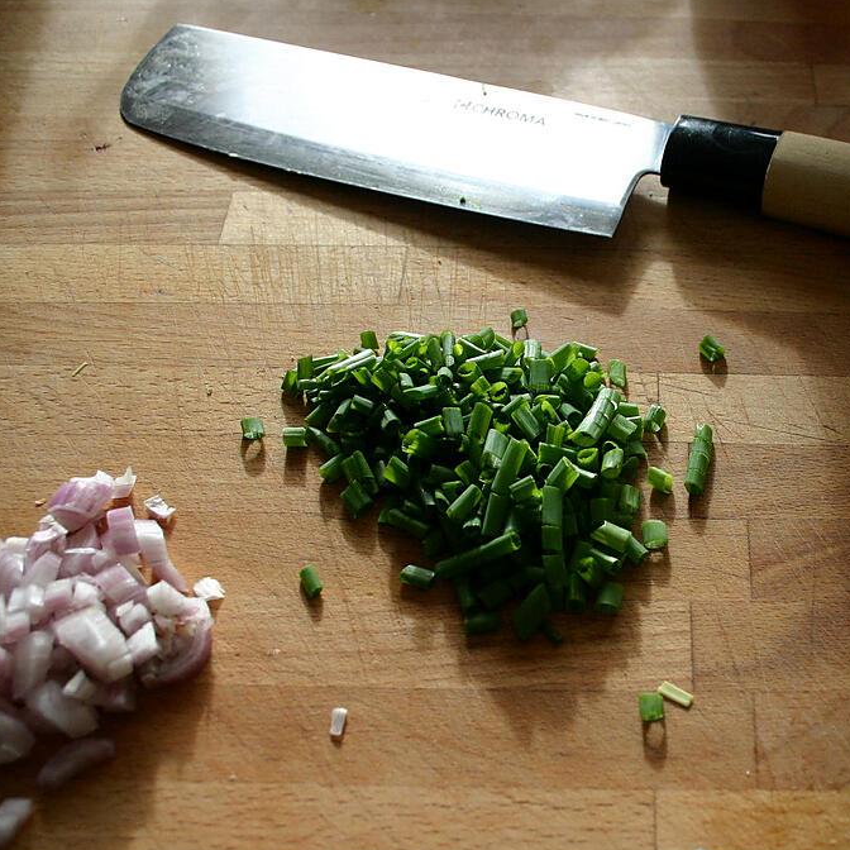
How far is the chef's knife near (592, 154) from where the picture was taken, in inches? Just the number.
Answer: 16.8
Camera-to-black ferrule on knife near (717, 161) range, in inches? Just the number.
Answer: 16.7
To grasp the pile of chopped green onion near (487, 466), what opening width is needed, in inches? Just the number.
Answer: 4.0
